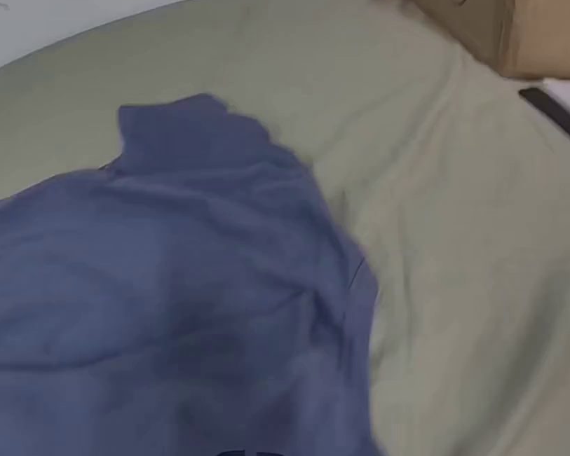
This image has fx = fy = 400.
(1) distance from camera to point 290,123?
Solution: 40.1cm.
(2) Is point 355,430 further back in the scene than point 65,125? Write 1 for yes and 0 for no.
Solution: 0
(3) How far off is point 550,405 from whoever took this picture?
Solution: 19.0cm.
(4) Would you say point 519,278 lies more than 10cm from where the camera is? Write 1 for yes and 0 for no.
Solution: 1
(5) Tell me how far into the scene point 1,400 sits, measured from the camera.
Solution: 22.1cm.
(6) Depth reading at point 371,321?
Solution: 24.4cm.
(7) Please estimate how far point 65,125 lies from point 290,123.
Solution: 31.7cm.
